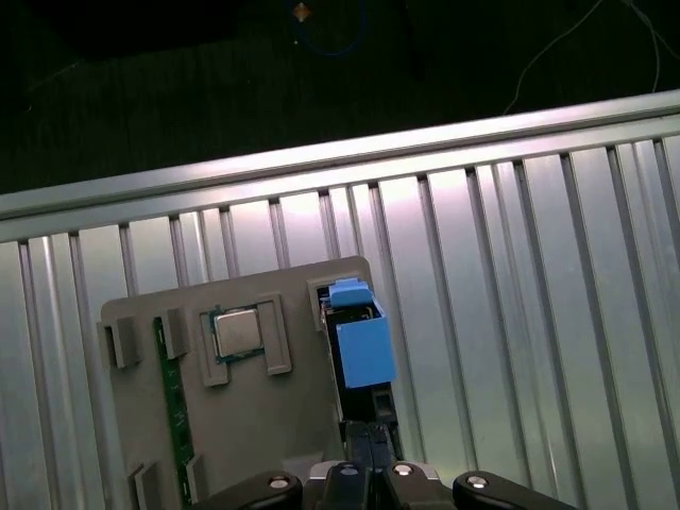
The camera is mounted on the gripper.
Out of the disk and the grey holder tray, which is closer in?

the disk

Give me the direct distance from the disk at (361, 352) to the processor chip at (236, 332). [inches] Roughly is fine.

6 inches

